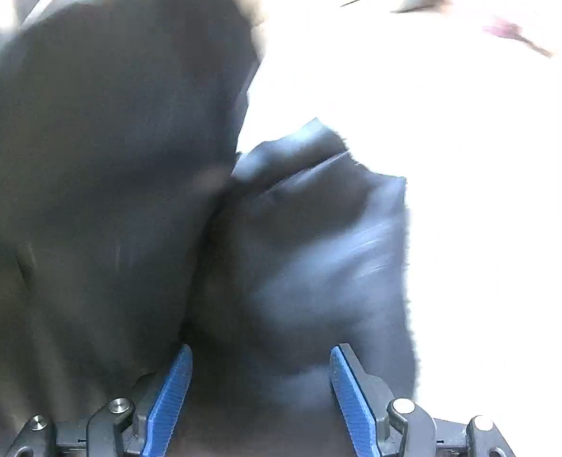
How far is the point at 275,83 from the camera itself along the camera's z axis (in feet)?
1.42

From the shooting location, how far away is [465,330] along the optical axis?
0.501 ft

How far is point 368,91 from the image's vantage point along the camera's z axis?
1.063 feet

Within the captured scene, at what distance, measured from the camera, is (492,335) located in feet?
0.47

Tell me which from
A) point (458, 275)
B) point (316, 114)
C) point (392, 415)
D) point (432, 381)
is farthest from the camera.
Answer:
point (316, 114)

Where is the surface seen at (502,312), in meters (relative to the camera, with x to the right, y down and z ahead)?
(0.147, 0.047, 0.146)

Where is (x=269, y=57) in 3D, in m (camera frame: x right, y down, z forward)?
(-0.015, -0.340, 0.509)

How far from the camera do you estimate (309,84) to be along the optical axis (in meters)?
0.39

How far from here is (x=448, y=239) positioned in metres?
0.19

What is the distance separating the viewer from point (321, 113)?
33.4 centimetres

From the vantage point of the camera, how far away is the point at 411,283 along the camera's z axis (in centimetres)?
18.7

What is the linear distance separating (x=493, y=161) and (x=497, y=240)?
83 mm

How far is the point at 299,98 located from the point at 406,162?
0.19 metres

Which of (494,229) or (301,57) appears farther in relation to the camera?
(301,57)

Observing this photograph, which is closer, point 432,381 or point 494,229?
point 432,381

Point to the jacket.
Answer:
[81, 198]

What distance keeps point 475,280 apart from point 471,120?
17.8 centimetres

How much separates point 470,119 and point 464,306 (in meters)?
0.20
